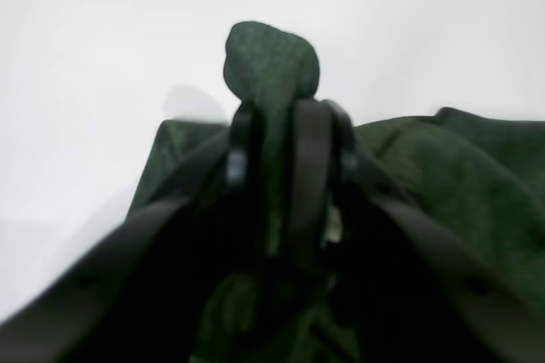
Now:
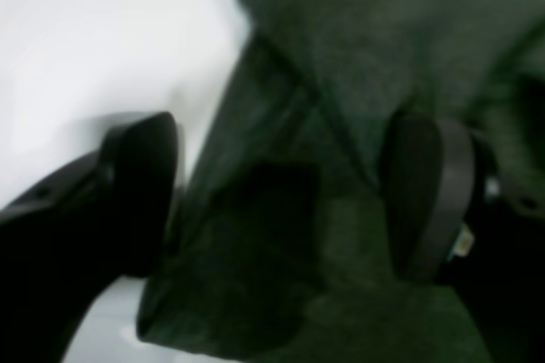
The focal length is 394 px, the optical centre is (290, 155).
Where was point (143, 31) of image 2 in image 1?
[39, 220]
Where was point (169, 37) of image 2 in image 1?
[62, 222]
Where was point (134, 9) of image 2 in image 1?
[30, 203]
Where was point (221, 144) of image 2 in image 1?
hidden
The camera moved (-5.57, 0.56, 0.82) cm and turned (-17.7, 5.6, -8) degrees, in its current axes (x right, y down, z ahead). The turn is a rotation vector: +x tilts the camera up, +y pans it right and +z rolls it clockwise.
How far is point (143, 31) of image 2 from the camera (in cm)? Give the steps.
Same point in image 1: (39, 220)
Lens distortion: small
Without the rotation = (39, 220) rotated by (17.7, -5.6, 8) degrees = (-21, 56)
Disparity in x = -21 - 143 = -164 px
Pixels from centre = -21 - 290 = -311 px
Depth = (focal length * move right - pixels from centre * move ahead) / disparity = (394 * (-5.57) - (-311) * 0.82) / (-164) = (-2194.58 - (-255.02)) / (-164) = -1939.56 / (-164) = 11.8 cm
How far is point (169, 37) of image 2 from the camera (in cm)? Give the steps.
Same point in image 1: (62, 222)
Lens distortion: small
Without the rotation = (62, 222) rotated by (17.7, -5.6, 8) degrees = (6, 62)
Disparity in x = 6 - 169 = -163 px
Pixels from centre = 6 - 290 = -284 px
Depth = (focal length * move right - pixels from centre * move ahead) / disparity = (394 * (-5.57) - (-284) * 0.82) / (-163) = (-2194.58 - (-232.88)) / (-163) = -1961.7 / (-163) = 12.0 cm
